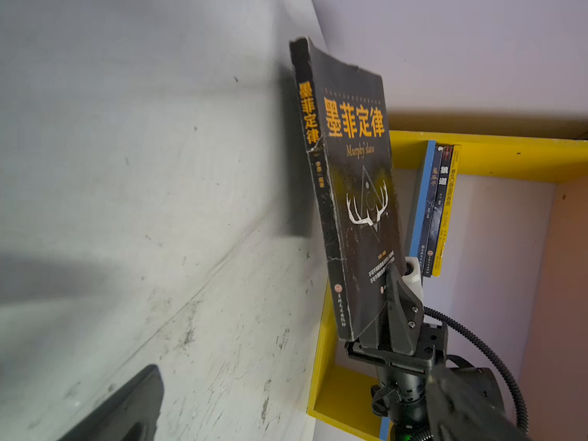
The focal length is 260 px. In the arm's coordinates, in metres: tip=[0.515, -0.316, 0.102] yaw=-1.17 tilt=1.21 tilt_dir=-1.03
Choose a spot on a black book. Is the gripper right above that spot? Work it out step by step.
Black book: at (355, 182)
Going straight down, the gripper lands at: (136, 329)
Error right in the image ≈ 0.168 m
Error up in the image ≈ 0.041 m
Image right, in the arm's axes = (cos(yaw), sin(yaw)) = (cos(-1.17), sin(-1.17)) = (0.390, -0.921)
Image up, in the arm's axes = (-sin(yaw), cos(yaw)) = (0.921, 0.390)
Move = error right · image right + error up · image up = 0.168 · (0.390, -0.921) + 0.041 · (0.921, 0.390) = (0.103, -0.139) m
Target = tip + move = (0.515, -0.316) + (0.103, -0.139) = (0.618, -0.455) m
Length of the move = √(0.103² + (-0.139)²) = 0.173 m
Lined up (within 0.02 m)? 0.173 ≥ 0.02, so no
